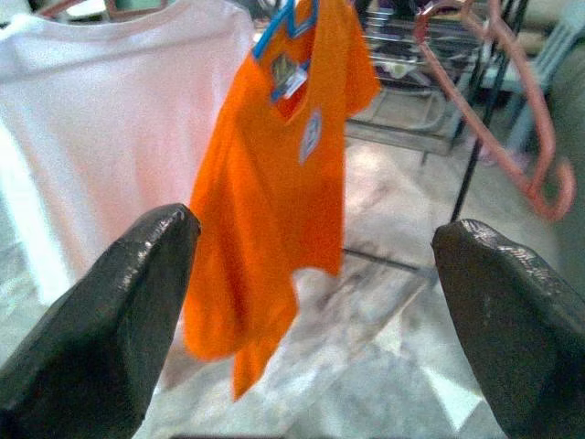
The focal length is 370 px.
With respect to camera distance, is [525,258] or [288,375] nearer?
[525,258]

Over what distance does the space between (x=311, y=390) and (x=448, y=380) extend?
0.315 m

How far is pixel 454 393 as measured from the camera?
0.828 metres

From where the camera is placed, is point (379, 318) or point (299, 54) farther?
point (379, 318)

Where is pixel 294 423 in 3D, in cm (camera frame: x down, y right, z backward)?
(44.1, 0.6, -78.4)

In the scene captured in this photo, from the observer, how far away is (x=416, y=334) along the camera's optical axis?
0.927 meters

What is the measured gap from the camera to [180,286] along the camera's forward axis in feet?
0.293

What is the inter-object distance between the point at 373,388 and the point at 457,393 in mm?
186

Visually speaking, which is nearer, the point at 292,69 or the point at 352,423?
the point at 292,69

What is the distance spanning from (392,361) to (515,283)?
89.9 cm

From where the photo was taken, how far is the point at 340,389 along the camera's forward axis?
0.834m

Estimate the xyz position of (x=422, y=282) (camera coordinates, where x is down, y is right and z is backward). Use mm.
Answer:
(187, 363, -1033)

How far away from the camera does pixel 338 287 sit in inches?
40.10

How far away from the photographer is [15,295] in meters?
1.007

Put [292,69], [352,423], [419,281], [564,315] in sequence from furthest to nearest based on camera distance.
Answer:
1. [419,281]
2. [352,423]
3. [292,69]
4. [564,315]

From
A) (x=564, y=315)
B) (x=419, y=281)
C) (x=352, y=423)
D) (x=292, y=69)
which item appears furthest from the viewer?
(x=419, y=281)

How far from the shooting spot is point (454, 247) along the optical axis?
0.091m

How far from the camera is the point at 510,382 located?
0.232 feet

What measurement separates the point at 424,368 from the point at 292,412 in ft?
1.061

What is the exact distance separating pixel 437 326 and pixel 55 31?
95.3 cm

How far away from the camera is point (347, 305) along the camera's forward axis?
98.0 cm

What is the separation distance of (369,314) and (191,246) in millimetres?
929

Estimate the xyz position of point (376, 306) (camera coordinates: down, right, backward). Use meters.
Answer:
(0.241, 0.221, -0.977)
